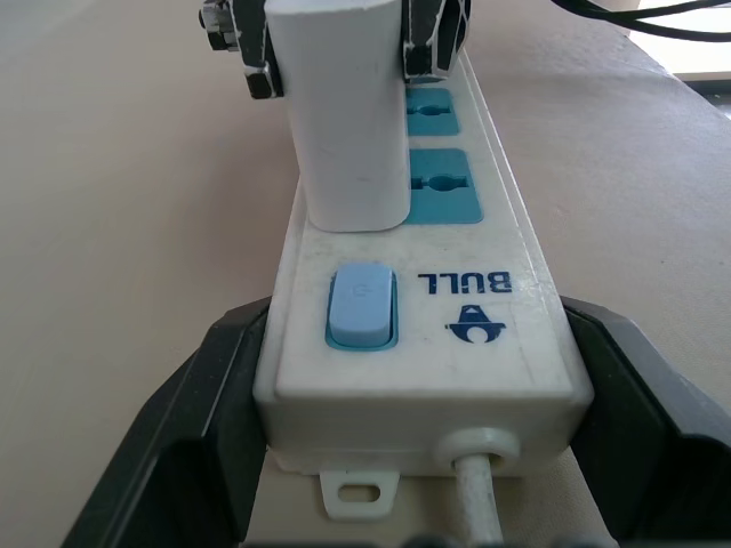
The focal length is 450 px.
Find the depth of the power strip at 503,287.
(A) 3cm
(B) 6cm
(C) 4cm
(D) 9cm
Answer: (D) 9cm
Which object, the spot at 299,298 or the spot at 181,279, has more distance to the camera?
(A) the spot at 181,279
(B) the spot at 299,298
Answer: (A) the spot at 181,279
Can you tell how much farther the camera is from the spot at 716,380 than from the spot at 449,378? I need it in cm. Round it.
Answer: 3cm
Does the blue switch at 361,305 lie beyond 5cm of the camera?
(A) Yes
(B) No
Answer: (A) Yes
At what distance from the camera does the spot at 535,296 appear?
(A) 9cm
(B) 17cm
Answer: (A) 9cm
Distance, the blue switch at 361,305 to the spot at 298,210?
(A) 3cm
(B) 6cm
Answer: (A) 3cm
